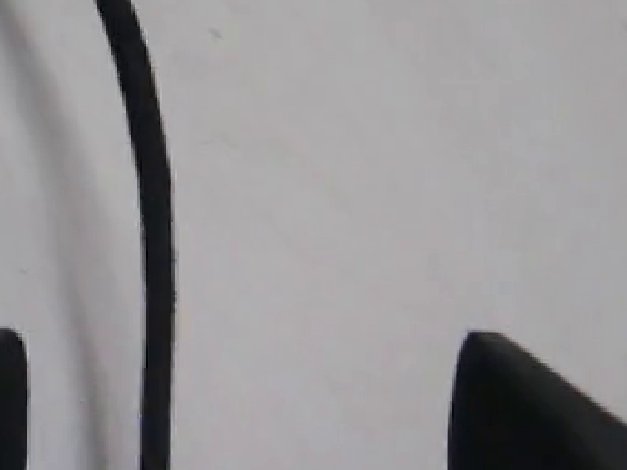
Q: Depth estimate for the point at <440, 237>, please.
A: Maybe 29.7cm.
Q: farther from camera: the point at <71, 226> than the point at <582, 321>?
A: no
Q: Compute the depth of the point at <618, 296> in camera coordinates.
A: I'd say 36.1cm.
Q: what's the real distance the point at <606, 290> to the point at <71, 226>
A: Around 22.1cm, point to point.
